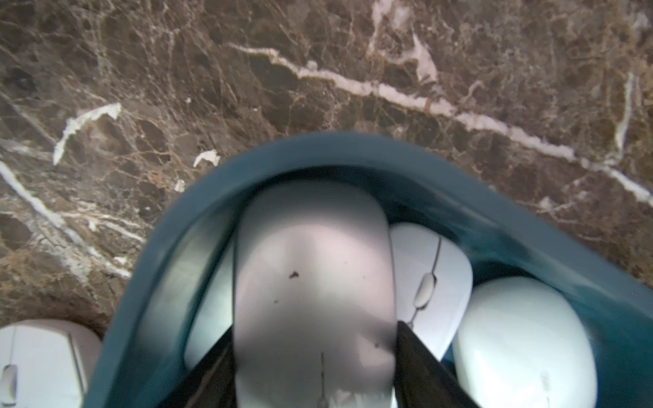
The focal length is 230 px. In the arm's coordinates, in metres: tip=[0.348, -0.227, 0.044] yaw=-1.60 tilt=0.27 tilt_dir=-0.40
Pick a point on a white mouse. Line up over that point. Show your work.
White mouse: at (434, 278)
Spot straight below the gripper: (319, 332)
Gap right in the image ≈ 0.052 m
Gap up in the image ≈ 0.018 m
Image right, in the arm's axes = (cos(yaw), sin(yaw)) = (cos(-1.60), sin(-1.60)) = (-0.029, -1.000)
Image up, in the arm's axes = (-sin(yaw), cos(yaw)) = (1.000, -0.029)
Move = gap right × image right + gap up × image up = 0.052 × (-0.029, -1.000) + 0.018 × (1.000, -0.029) = (0.016, -0.053) m
New position = tip + move = (0.348, -0.227) + (0.016, -0.053) = (0.364, -0.280) m
Distance to move = √(0.016² + (-0.053)²) = 0.055 m
Lined up before moving (within 0.02 m)? 0.055 ≥ 0.02, so no
